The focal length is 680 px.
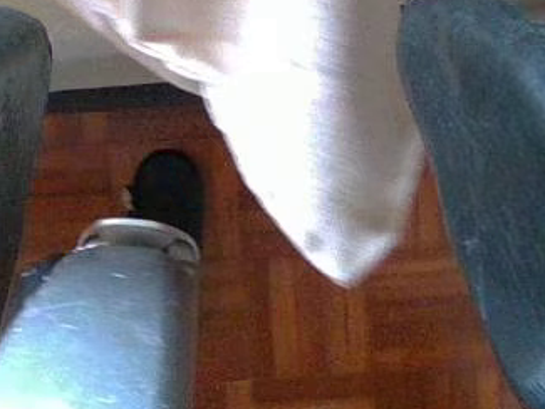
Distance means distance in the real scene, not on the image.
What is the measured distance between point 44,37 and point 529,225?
6.7cm

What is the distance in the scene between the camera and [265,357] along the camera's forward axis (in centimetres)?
72.4

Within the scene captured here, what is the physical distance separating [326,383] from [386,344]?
76 mm

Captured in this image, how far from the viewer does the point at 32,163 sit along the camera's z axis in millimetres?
86

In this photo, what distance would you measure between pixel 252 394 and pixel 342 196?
0.63 metres

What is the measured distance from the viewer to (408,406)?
73.7 centimetres

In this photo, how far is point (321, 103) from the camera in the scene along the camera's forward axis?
127 mm

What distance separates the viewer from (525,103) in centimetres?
6.8

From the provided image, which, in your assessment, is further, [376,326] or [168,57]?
[376,326]

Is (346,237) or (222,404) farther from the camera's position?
(222,404)

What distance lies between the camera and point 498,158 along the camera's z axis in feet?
0.24

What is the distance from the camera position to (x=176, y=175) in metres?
0.64

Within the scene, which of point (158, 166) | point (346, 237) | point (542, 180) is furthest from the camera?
point (158, 166)

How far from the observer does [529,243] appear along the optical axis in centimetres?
6.9

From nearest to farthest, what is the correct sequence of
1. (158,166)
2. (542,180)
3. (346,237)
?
(542,180) < (346,237) < (158,166)

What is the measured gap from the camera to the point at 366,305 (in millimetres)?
716

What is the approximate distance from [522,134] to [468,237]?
0.057 ft

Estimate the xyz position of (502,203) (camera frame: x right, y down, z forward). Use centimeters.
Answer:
(2.4, 0.0, 7.3)

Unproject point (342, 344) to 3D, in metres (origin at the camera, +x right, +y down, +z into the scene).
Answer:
(0.073, 0.144, 0.724)

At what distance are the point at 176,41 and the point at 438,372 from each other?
645 millimetres

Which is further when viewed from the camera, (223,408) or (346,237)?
(223,408)

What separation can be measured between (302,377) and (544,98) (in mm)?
690

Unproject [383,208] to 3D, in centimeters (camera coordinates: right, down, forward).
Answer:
(2.2, 0.1, 13.6)
